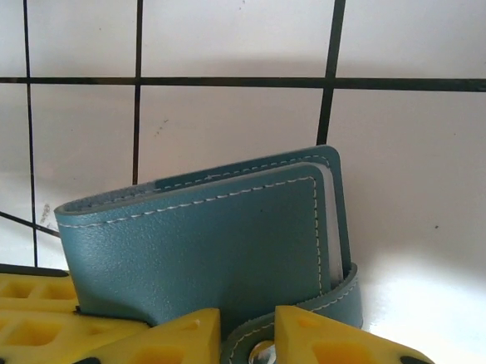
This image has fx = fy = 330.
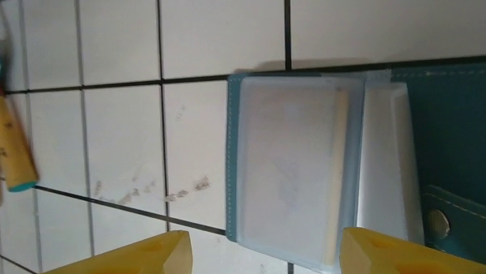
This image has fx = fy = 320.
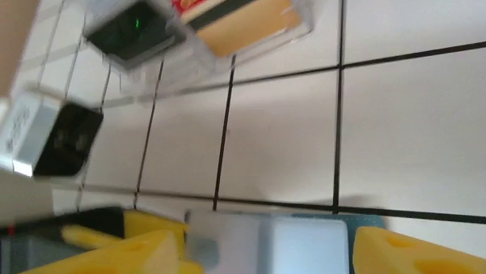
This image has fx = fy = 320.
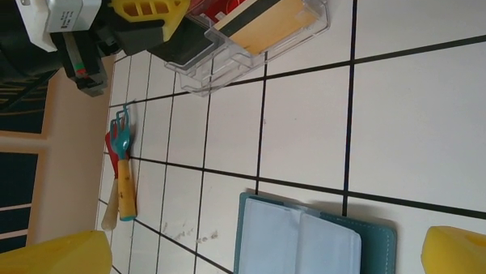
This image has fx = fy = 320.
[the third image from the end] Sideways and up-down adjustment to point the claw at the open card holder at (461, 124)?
Move the gripper 7.8 cm right and 1.7 cm up.

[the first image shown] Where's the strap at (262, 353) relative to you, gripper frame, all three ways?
The strap at (262, 353) is 0.4 cm right, 0.5 cm down and 0.6 cm back.

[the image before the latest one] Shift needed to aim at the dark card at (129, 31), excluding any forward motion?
About 11.7 cm left and 2.3 cm up.

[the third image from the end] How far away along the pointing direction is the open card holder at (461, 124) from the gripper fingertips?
Approximately 4.5 cm.

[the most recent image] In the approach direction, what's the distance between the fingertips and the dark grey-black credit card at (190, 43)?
The dark grey-black credit card at (190, 43) is 27.5 cm ahead.

